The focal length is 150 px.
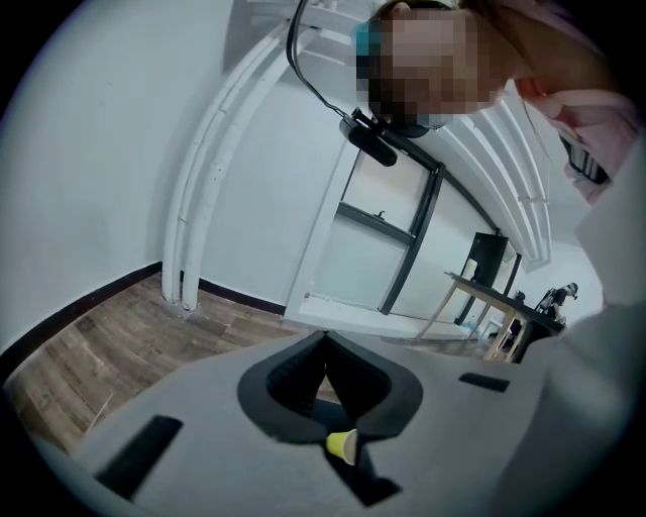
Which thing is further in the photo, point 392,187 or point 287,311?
point 392,187

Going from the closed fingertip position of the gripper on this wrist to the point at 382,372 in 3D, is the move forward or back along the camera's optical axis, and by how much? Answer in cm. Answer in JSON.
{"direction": "back", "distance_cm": 5.7}

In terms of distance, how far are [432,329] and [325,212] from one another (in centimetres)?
180.9

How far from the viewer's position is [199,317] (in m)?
0.702

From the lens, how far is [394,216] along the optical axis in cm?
133.2

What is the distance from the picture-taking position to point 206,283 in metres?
0.913

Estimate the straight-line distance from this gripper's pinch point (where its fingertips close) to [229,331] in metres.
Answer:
0.885

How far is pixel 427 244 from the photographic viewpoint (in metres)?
1.427

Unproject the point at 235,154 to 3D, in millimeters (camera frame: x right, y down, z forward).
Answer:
(-515, -617, 741)

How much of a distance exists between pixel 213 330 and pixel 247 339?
19.6 centimetres

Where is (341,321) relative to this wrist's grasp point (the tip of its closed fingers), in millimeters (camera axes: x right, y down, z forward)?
(149, 444, 1007)

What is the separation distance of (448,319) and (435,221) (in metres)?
1.580

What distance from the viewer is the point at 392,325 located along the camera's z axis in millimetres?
1288

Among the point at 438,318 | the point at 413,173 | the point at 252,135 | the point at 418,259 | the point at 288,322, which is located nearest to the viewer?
the point at 252,135

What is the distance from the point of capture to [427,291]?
1.586 m

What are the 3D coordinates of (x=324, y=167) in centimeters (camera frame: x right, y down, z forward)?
(1.9, -55.1, 84.7)

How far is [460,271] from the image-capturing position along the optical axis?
5.337ft

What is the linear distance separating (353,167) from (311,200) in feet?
2.022

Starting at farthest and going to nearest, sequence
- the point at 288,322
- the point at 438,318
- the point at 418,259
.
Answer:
1. the point at 438,318
2. the point at 418,259
3. the point at 288,322

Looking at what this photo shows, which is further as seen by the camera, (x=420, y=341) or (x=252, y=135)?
(x=420, y=341)

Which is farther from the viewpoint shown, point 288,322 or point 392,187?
point 392,187

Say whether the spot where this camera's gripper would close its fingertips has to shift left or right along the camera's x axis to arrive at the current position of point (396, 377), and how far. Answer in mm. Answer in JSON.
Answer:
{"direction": "right", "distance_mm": 22}

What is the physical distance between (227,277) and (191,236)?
0.396 meters

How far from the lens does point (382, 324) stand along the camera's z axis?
4.097 ft

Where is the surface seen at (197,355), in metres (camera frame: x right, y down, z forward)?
(-0.558, 0.445, 0.498)

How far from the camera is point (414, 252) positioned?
136.5 cm

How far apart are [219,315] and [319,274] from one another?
0.843 m
